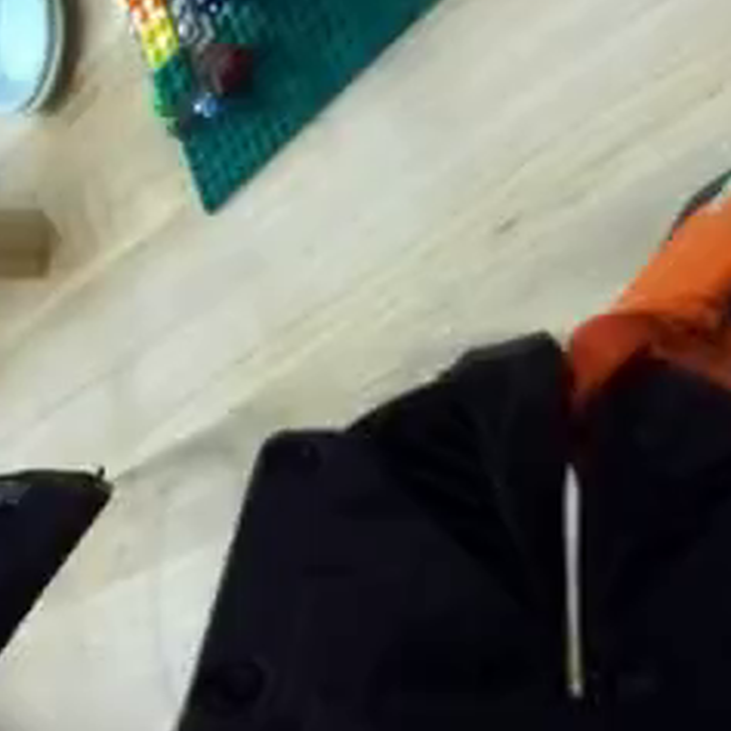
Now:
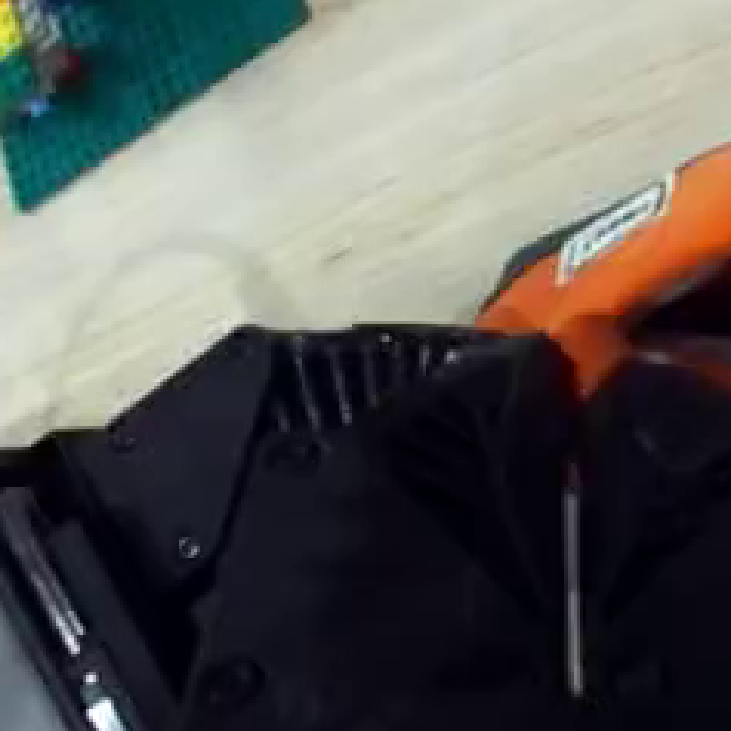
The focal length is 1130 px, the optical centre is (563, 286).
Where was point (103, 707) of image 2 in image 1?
hidden
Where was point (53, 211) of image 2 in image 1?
[236, 207]
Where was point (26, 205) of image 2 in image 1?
[211, 204]
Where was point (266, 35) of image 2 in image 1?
[414, 7]
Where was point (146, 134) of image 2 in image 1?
[313, 122]
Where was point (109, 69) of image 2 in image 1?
[271, 62]
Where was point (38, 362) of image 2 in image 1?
[240, 356]
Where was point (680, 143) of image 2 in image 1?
out of view
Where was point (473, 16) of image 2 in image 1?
out of view
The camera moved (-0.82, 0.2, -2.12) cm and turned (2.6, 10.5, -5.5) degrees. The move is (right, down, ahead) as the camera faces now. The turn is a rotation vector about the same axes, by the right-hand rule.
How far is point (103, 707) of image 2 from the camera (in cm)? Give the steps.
In image 1: hidden, so can't triangulate
Depth by eye ≈ 24.0 cm
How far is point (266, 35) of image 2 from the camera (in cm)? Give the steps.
In image 1: (414, 7)
Lens distortion: small
Without the rotation = (414, 7) rotated by (-2.6, -10.5, 5.5) degrees = (225, 27)
Disparity in x = 225 - 266 = -41 px
Pixels from centre = 225 - 563 = -338 px
Depth = (focal length * move right - pixels from centre * move ahead) / disparity = (1130 * (-0.82) - (-338) * (-2.12)) / (-41) = (-926.6 - 716.56) / (-41) = -1643.16 / (-41) = 40.1 cm
